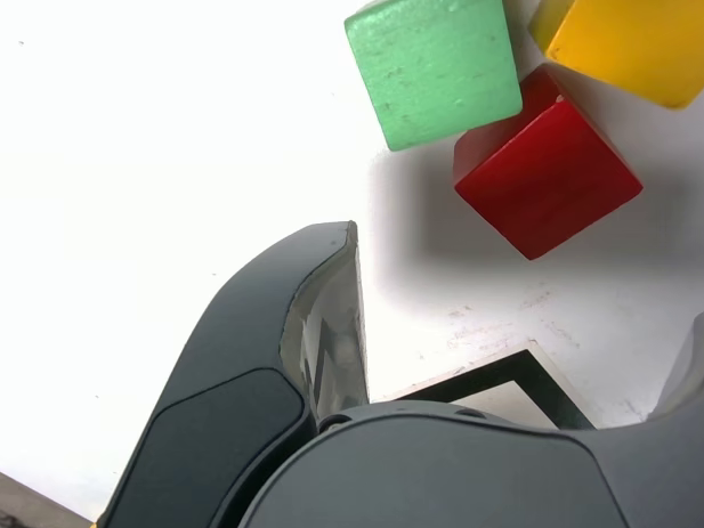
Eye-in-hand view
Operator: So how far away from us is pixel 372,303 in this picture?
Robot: About 0.231m.
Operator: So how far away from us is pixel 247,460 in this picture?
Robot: About 0.062m.
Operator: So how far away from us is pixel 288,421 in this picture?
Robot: About 0.066m.
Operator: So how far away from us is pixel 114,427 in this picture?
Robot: About 0.370m.
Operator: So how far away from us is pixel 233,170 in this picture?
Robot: About 0.199m.
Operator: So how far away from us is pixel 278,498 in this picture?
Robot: About 0.054m.
